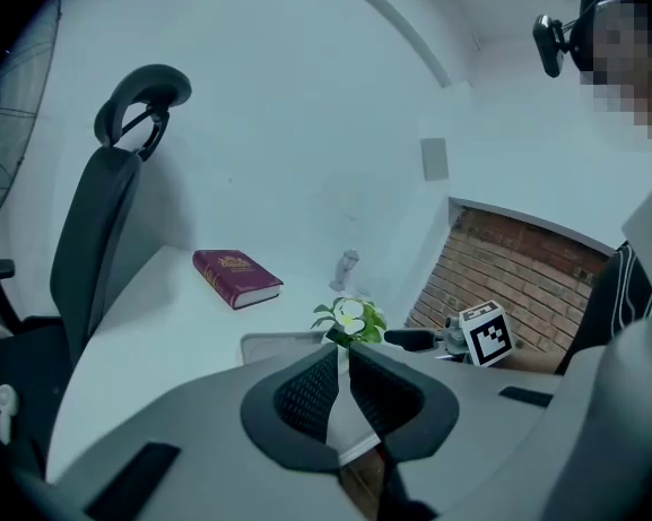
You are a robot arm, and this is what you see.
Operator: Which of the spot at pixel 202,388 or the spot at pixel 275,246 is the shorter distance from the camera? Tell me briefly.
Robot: Should be the spot at pixel 202,388.
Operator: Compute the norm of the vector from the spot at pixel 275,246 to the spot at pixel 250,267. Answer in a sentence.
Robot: They're about 6.1 inches apart.
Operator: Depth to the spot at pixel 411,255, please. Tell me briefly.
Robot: Around 31.2 inches.
